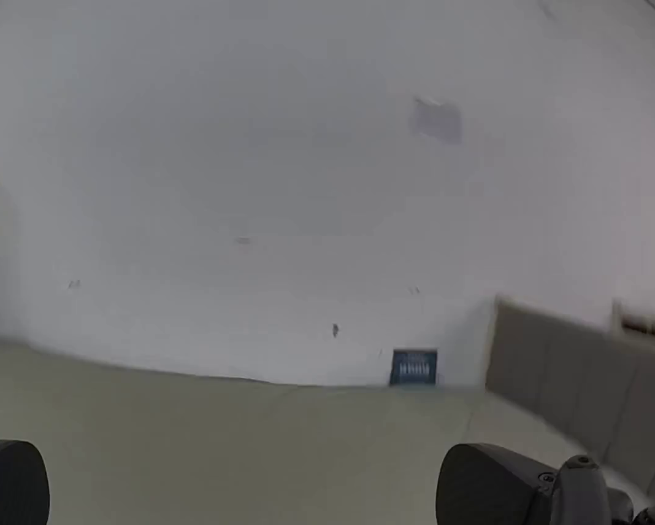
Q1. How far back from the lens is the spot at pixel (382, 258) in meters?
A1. 1.203

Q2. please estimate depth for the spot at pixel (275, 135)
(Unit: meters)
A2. 1.143

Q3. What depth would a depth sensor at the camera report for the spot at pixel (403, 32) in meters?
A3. 1.200

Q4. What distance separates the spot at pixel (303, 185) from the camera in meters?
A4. 1.160

